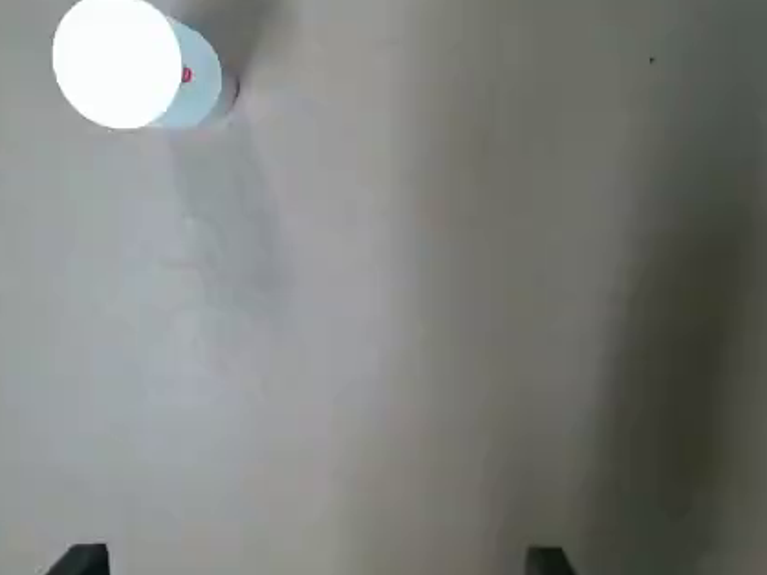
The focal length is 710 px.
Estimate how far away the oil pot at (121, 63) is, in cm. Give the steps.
Physical size ≈ 5.8 cm
Edge pixels: (107, 127), (171, 17)
Size in the image = √((171 − 107)² + (127 − 17)²) = 127 px
Distance = focal length × physical size / size in the image = 710 × 5.8 / 127 = 32.4 cm
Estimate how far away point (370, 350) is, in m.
0.550
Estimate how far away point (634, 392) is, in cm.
56.6
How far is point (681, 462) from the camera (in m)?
0.584
